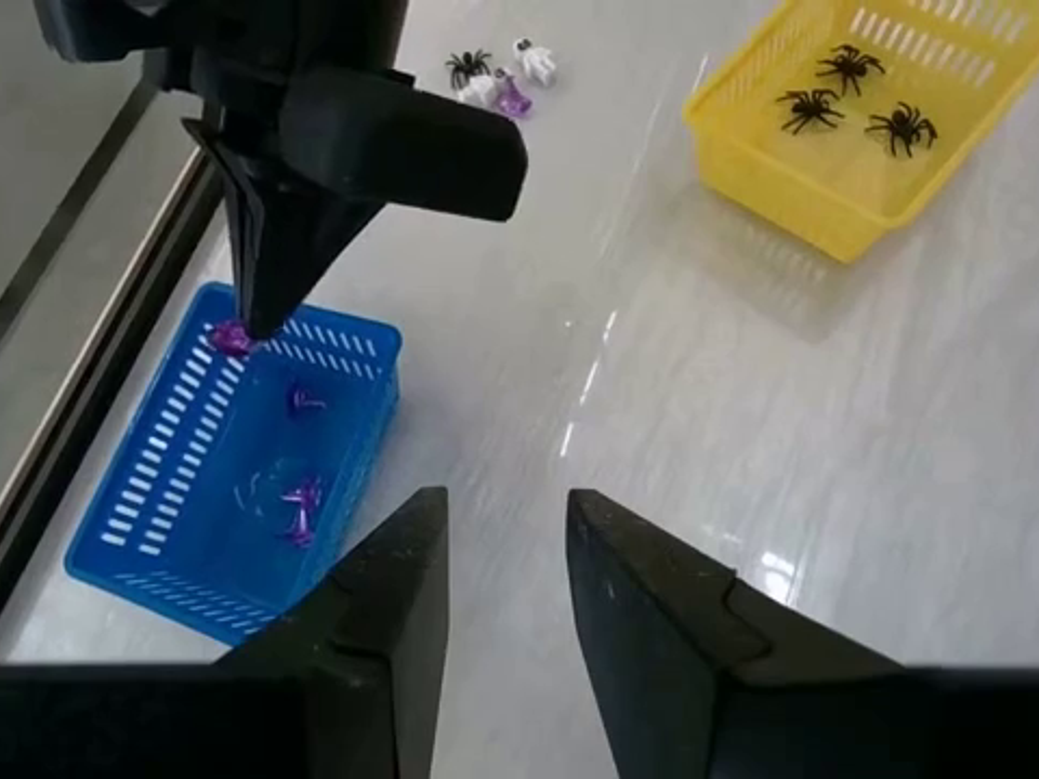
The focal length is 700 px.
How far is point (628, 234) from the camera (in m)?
0.38
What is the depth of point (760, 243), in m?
0.36
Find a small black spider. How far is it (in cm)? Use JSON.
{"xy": [812, 109], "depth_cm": 37.9}
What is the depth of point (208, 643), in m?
0.34
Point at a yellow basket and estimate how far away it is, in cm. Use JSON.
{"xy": [962, 50], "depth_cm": 35.8}
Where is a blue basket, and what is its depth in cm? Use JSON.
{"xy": [182, 544], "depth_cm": 35.9}
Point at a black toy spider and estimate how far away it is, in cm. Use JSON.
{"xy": [851, 63], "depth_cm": 38.3}
